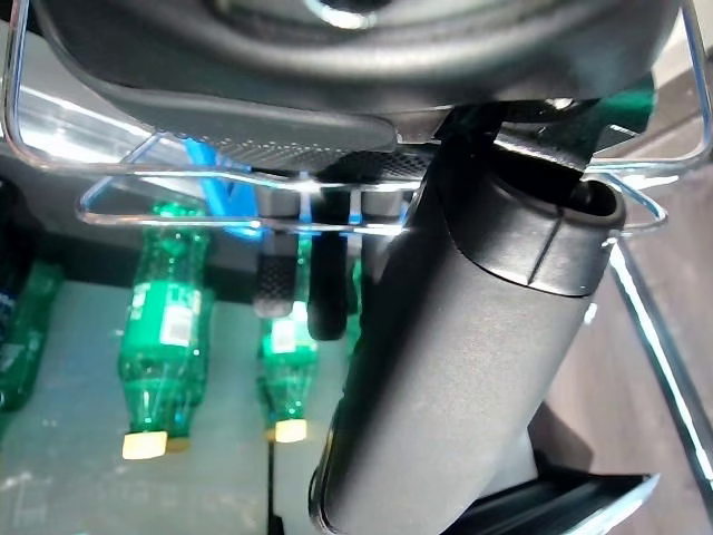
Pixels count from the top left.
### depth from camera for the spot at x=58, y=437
41.5 cm

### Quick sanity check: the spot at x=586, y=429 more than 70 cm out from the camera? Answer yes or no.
yes

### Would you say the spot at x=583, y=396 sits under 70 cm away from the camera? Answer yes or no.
no

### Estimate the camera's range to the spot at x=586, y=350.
109.1 cm

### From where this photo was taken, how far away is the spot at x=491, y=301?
7.4 cm

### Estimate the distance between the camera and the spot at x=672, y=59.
81.5 cm

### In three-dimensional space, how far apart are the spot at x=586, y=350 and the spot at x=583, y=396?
13.8 cm

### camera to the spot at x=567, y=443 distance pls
109.6 cm

